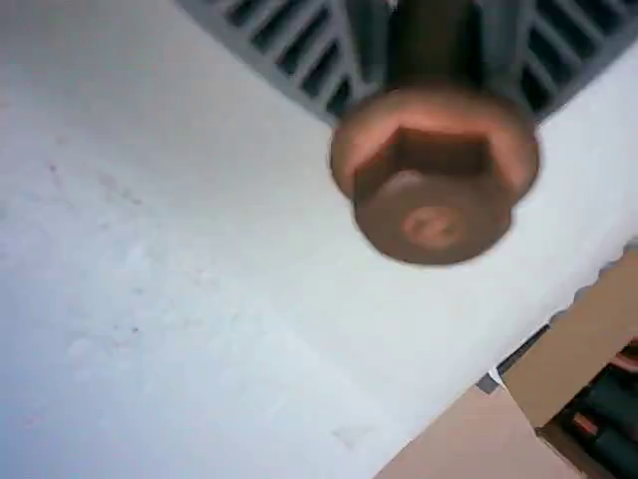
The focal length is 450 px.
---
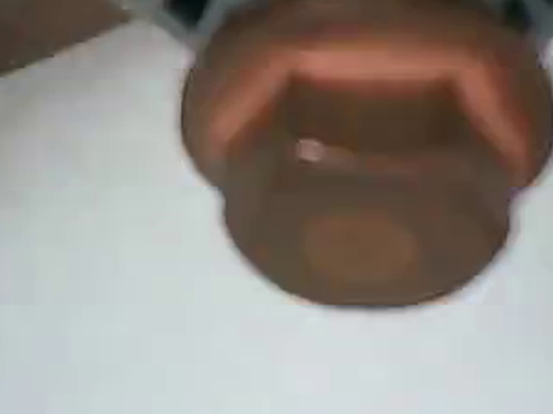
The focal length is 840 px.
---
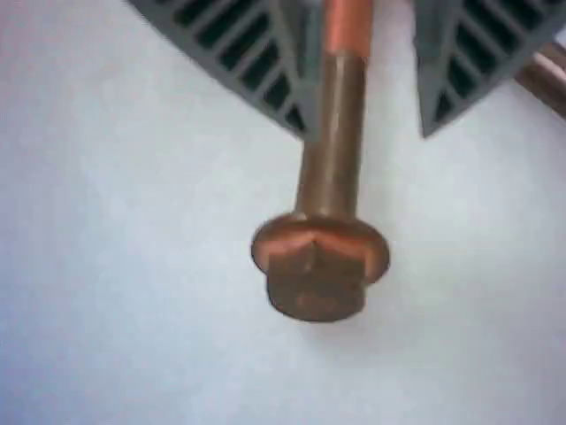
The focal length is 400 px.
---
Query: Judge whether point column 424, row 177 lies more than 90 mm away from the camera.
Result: Yes
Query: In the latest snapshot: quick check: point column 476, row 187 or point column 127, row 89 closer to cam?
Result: point column 127, row 89
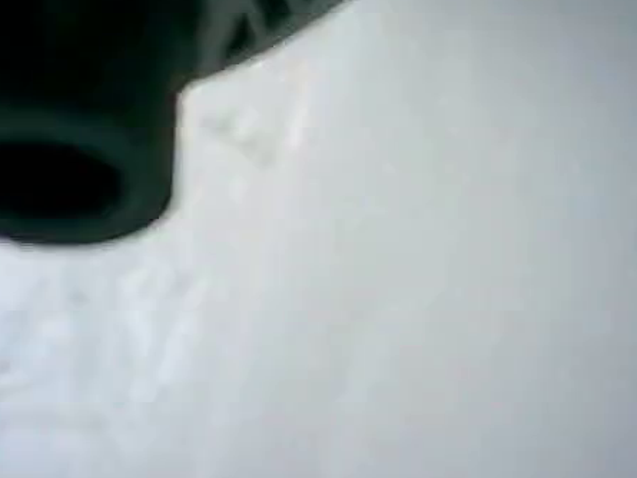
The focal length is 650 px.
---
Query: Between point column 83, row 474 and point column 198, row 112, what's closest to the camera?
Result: point column 198, row 112
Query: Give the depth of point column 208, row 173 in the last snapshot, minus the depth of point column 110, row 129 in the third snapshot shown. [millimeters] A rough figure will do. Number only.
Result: 63
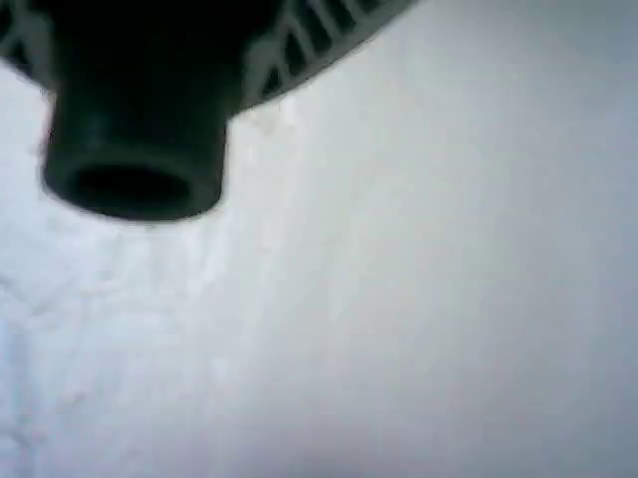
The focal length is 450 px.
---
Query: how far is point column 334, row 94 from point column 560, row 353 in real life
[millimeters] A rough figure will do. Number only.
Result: 173
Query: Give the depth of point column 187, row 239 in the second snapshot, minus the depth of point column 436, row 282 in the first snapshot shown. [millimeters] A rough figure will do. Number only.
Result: -142
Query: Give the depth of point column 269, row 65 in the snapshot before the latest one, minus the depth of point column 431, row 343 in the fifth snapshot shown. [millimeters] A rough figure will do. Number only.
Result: -46
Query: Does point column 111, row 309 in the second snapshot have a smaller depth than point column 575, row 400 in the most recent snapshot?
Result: Yes
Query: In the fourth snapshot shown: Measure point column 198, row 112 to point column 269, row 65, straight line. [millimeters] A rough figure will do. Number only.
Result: 25
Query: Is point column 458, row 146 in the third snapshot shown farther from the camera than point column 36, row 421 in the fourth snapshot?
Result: No
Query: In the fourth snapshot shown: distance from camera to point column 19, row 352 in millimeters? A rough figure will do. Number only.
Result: 218
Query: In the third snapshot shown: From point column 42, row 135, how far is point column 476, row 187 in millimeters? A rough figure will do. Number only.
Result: 151
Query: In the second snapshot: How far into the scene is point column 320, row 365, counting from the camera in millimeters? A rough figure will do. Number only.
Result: 218
